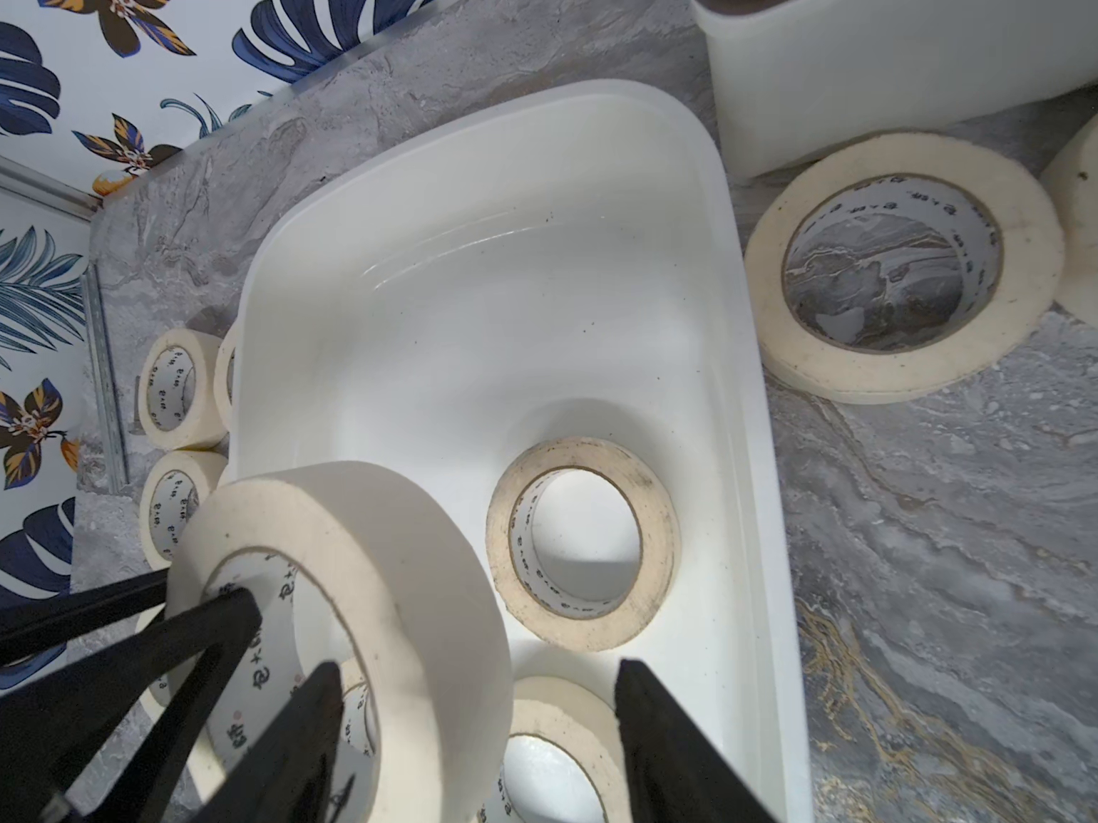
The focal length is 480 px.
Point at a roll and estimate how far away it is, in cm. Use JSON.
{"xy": [907, 244], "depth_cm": 25.1}
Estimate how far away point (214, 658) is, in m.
0.148
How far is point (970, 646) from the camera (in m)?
0.226
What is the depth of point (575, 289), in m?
0.331
